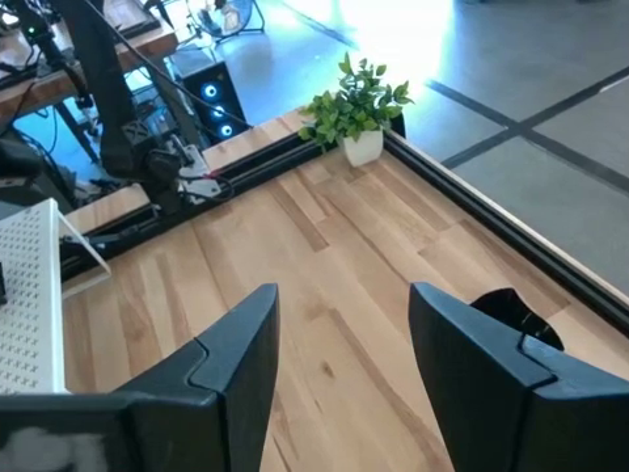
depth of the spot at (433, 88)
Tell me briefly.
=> It's 2.49 meters away.
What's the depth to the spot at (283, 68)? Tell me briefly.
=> Close to 3.10 meters.
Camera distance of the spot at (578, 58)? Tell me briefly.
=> Depth: 2.37 meters.
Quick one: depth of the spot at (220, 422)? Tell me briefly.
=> Estimated at 0.06 meters.
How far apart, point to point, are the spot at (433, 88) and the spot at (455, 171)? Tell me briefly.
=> It's about 0.78 meters.
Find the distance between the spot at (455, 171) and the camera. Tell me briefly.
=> It's 1.95 meters away.
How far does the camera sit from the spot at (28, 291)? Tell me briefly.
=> Estimated at 0.44 meters.
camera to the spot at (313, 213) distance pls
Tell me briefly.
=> Roughly 0.66 meters from the viewpoint.
